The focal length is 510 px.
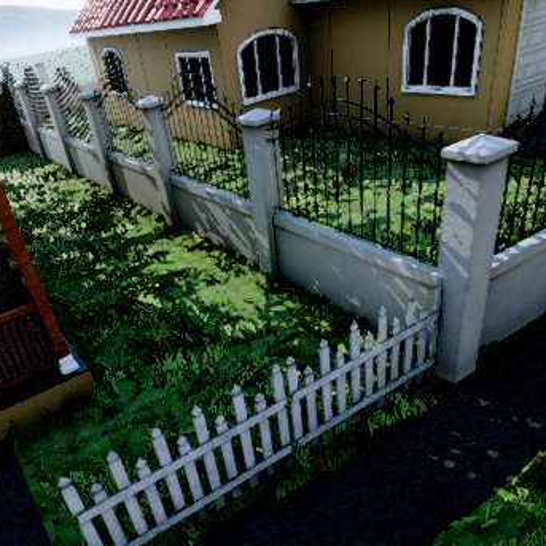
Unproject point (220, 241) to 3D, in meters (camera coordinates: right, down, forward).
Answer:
(-0.98, -0.51, 9.34)

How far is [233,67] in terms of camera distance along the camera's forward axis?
1456 cm

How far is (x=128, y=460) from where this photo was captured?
16.1 feet

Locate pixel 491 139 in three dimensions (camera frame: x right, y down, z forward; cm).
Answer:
(180, -106, 469)

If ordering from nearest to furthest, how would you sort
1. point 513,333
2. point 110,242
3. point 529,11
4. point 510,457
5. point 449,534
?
point 449,534 → point 510,457 → point 513,333 → point 110,242 → point 529,11

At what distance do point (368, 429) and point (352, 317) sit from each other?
1987mm

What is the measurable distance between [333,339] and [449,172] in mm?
2514

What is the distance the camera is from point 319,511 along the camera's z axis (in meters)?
4.27

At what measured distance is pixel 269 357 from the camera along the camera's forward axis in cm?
630

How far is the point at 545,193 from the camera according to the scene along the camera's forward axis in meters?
9.87

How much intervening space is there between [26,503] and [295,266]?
474 cm

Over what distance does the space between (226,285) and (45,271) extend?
3742mm

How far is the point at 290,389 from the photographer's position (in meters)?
4.45

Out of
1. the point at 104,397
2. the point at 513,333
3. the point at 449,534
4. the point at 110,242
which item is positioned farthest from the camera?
the point at 110,242

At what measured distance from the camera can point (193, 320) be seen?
7217mm

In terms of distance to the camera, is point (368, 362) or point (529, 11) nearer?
point (368, 362)

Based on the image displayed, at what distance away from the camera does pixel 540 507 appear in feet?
13.4

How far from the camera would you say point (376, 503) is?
14.1ft

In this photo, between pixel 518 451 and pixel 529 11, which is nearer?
pixel 518 451

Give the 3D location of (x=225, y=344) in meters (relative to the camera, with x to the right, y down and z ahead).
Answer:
(-0.64, 0.98, 6.61)

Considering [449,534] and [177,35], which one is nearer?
[449,534]

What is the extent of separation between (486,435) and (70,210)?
34.3 feet

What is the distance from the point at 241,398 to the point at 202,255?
17.4 feet
